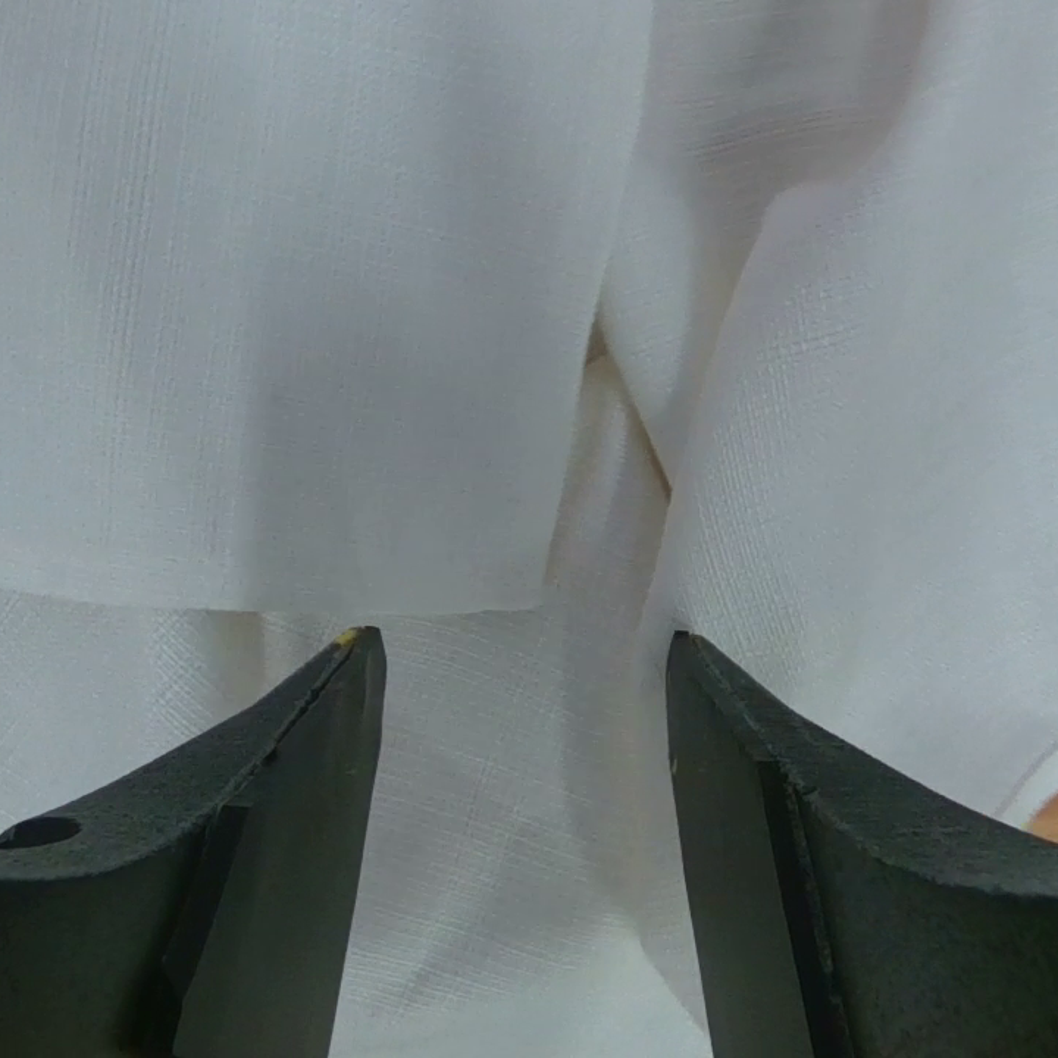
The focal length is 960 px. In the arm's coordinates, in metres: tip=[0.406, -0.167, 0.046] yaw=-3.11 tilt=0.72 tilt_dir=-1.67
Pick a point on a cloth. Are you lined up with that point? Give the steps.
Cloth: pixel (100, 391)
Where the gripper would land, going straight down: (507, 613)
Error right in the image: about -0.070 m
Error up in the image: about 0.040 m
Image right, in the arm's axes = (cos(yaw), sin(yaw)) = (cos(-3.11), sin(-3.11)) = (-1.000, -0.032)
Image up, in the arm's axes = (-sin(yaw), cos(yaw)) = (0.032, -1.000)
Move = error right * image right + error up * image up = -0.070 * (-1.000, -0.032) + 0.040 * (0.032, -1.000) = (0.071, -0.038) m
Target = tip + move = (0.406, -0.167) + (0.071, -0.038) = (0.477, -0.205) m
Length of the move = sqrt(0.071^2 + (-0.038)^2) = 0.081 m
Lined up (within 0.02 m)? 0.081 >= 0.02, so no
